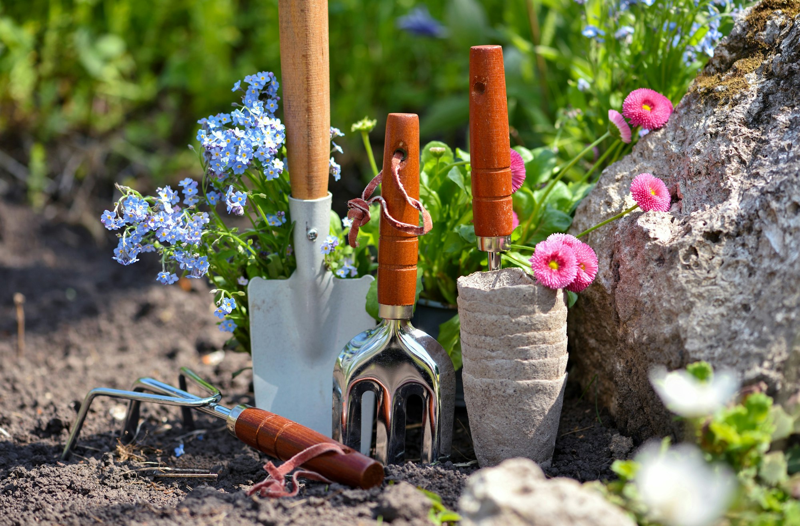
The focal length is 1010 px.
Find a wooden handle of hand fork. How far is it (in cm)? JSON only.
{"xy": [401, 210], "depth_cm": 65.2}
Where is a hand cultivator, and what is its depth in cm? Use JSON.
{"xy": [244, 430], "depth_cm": 66.9}
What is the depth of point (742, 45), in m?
0.721
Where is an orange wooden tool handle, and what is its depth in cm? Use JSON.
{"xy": [489, 141], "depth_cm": 64.5}
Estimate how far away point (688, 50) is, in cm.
79.5
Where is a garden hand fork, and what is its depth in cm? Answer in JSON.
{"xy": [395, 336], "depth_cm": 67.5}
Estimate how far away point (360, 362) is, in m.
0.678
